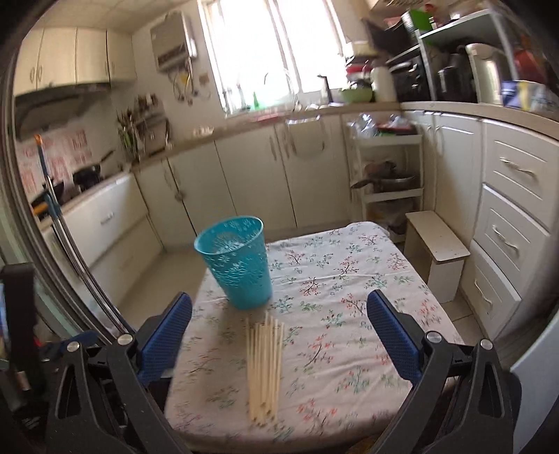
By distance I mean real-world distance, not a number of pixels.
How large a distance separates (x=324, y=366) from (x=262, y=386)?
0.329 feet

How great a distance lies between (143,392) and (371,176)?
44.19 inches

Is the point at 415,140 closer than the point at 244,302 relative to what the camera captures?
No

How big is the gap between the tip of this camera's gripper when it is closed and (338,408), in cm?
23.0

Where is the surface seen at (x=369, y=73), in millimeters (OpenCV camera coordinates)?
(550, -986, 954)

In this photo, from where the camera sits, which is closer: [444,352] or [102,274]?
[444,352]

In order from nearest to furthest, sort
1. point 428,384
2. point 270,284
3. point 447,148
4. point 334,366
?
point 428,384 < point 334,366 < point 270,284 < point 447,148

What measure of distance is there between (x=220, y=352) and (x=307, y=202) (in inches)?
42.61

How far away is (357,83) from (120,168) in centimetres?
213.1

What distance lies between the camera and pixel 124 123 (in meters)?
1.44

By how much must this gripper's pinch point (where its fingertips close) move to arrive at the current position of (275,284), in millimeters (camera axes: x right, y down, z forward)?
(-9, 77, 350)

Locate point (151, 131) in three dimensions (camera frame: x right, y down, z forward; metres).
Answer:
(-1.152, -0.930, 1.526)

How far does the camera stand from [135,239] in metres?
1.30

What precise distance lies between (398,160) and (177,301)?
1.28 metres

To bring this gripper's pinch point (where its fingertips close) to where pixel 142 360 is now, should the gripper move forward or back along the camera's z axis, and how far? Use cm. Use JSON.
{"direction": "back", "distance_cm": 7.1}

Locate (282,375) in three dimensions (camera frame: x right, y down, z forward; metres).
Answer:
(0.006, 0.220, 0.282)

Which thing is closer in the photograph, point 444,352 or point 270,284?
point 444,352

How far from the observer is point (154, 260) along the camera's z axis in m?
1.51

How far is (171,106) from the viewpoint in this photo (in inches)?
58.86

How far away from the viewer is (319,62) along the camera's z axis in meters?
1.27

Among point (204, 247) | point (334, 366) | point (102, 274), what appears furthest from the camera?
point (102, 274)

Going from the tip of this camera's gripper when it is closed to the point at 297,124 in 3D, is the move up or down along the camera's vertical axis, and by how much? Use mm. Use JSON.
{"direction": "up", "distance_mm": 574}

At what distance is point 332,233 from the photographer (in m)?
0.60

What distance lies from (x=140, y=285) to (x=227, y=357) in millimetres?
1349

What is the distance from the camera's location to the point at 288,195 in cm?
129.5

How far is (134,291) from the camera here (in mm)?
1225

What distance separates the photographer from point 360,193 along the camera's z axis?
1.03 metres
